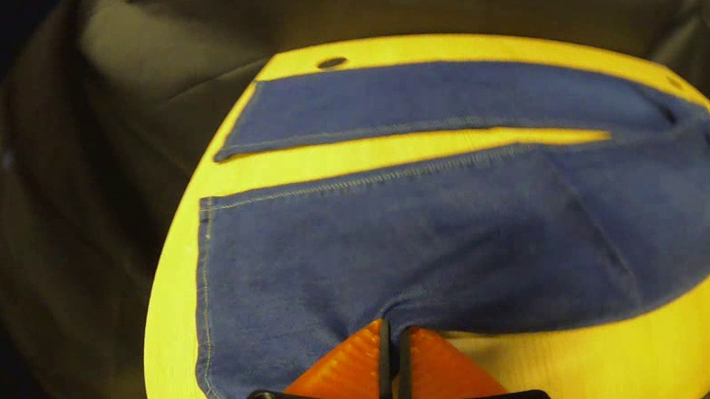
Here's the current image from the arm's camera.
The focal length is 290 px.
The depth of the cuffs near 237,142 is 284 mm.
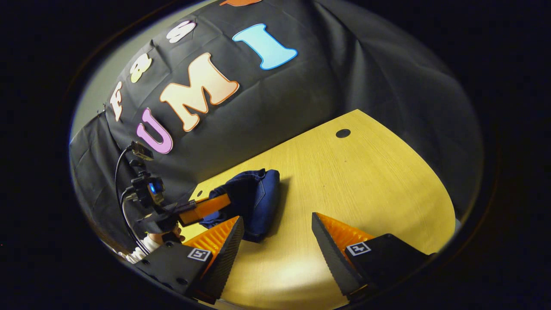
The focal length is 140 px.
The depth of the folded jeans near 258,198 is 345 mm.
